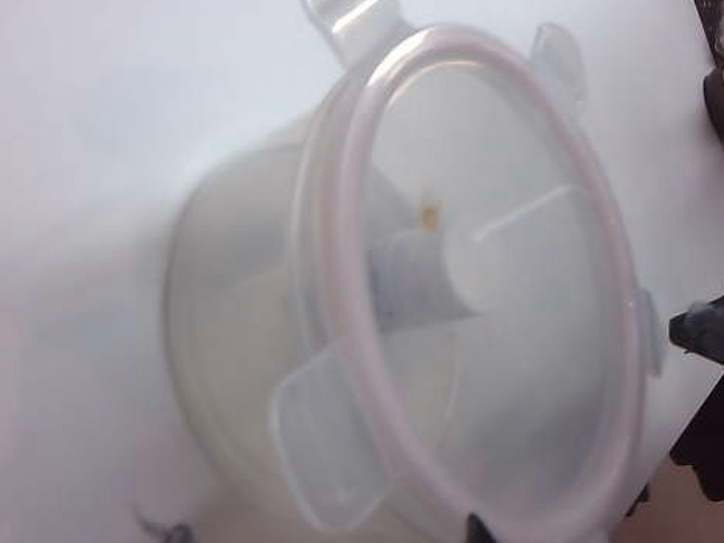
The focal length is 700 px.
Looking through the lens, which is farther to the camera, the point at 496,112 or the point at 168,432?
the point at 496,112

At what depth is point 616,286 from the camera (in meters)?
0.25

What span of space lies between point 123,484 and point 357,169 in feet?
0.37

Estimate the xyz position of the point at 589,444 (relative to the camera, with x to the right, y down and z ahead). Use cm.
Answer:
(7.5, 5.7, 23.0)

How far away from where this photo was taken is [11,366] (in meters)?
0.18

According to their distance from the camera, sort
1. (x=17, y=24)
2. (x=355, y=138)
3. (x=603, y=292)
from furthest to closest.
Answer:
(x=603, y=292) → (x=17, y=24) → (x=355, y=138)

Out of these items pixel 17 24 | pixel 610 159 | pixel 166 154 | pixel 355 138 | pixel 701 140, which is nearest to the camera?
pixel 355 138

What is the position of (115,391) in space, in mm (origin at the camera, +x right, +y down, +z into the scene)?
(-69, 34, 201)

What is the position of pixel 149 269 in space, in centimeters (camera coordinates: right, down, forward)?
(-6.4, -0.1, 21.6)

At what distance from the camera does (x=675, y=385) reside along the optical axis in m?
0.48

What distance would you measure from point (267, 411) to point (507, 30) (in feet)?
0.90

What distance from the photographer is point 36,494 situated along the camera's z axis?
18.2cm

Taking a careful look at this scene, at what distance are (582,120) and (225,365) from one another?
1.047 ft

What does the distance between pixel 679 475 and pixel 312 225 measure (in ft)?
7.17

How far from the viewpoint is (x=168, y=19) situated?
23.7 centimetres

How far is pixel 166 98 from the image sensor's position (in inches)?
9.10

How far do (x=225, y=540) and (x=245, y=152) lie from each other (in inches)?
5.02

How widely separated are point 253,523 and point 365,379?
0.10 meters

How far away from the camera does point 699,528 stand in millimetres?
2061

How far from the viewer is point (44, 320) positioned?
0.19 meters

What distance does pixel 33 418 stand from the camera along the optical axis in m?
0.18

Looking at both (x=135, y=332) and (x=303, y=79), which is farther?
(x=303, y=79)

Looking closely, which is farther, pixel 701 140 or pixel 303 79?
pixel 701 140
